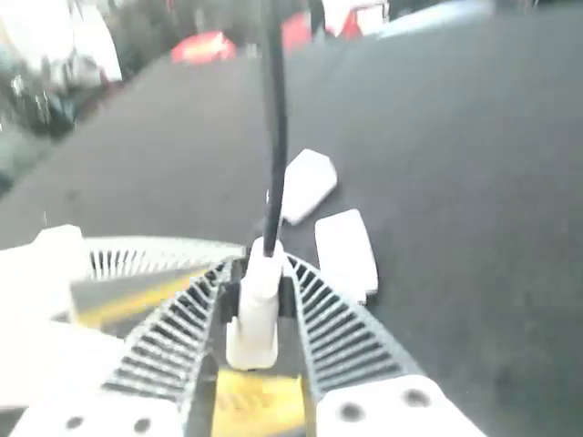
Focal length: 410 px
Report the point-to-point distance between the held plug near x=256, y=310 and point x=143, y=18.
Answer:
Approximately 2.070 metres
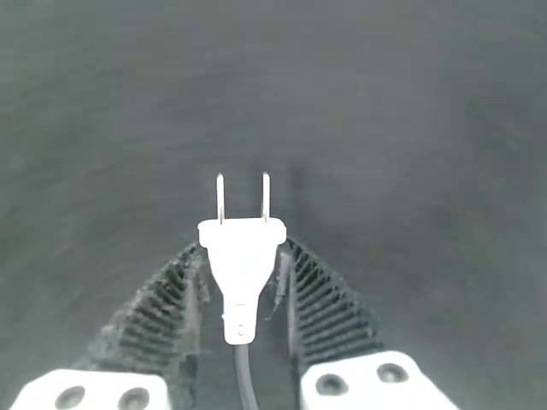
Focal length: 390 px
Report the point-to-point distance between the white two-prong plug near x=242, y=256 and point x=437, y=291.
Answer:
Approximately 0.081 metres
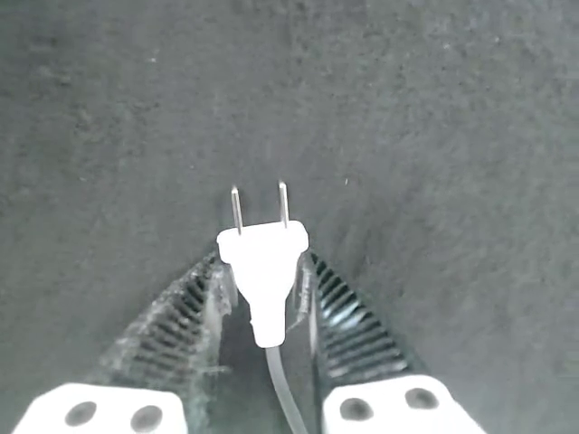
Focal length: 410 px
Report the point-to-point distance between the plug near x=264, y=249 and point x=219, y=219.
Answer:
Approximately 0.016 metres
